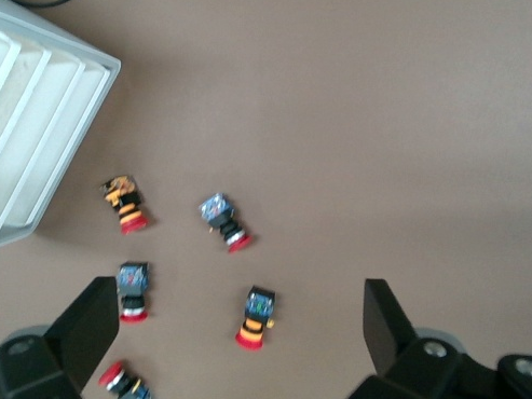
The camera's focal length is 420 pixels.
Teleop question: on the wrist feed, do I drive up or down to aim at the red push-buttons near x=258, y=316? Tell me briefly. Down, in the camera frame.
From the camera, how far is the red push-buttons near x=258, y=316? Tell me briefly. 55.4 cm, roughly.
